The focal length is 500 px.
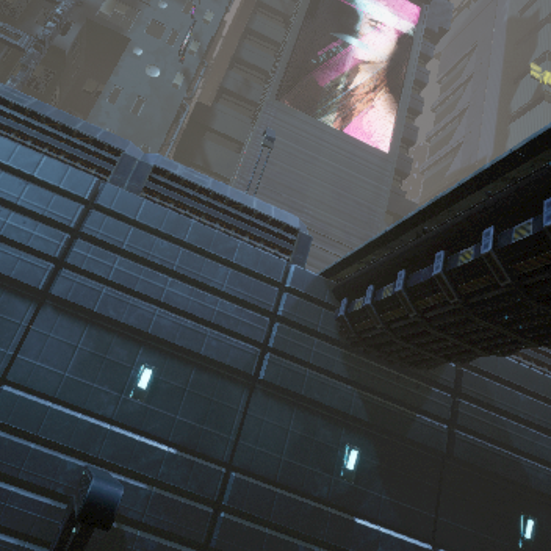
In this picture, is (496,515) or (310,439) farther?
(496,515)

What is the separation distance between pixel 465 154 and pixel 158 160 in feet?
188

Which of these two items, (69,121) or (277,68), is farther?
(277,68)

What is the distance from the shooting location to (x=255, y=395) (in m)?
13.7

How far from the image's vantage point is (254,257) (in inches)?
578

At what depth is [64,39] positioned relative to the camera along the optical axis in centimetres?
2823

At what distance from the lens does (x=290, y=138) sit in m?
30.5

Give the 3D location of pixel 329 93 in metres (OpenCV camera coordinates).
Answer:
(5.52, -19.95, 54.65)

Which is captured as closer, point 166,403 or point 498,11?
point 166,403

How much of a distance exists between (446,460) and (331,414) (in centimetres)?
375

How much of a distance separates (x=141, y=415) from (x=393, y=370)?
7.53m

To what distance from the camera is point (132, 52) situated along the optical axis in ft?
97.7

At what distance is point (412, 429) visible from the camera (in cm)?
1502

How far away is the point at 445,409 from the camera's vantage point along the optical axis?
51.3ft

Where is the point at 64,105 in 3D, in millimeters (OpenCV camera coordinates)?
(-14353, -11542, 31780)

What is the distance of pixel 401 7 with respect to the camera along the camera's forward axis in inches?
2257

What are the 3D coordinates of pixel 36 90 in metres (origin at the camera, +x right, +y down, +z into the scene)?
(-14.64, -11.35, 28.36)

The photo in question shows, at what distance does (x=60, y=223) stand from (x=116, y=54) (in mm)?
23529

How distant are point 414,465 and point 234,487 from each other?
5374 millimetres

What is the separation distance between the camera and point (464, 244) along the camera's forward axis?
1084 cm

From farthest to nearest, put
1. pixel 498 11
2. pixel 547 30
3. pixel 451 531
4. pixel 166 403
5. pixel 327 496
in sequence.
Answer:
pixel 498 11 → pixel 547 30 → pixel 451 531 → pixel 327 496 → pixel 166 403

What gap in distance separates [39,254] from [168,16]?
83.5 ft

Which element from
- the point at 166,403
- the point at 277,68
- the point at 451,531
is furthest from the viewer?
the point at 277,68
